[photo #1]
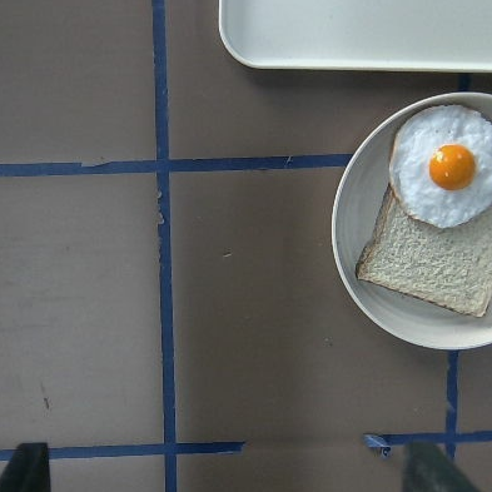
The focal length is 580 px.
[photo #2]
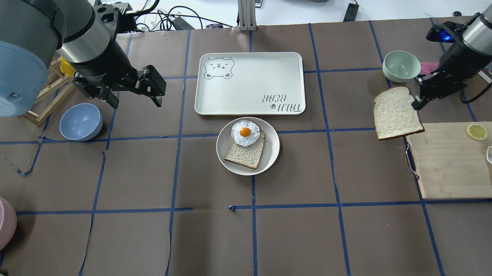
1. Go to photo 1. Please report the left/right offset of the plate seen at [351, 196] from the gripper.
12.3 centimetres to the right
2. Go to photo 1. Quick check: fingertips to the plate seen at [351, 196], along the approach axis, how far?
30.7 centimetres
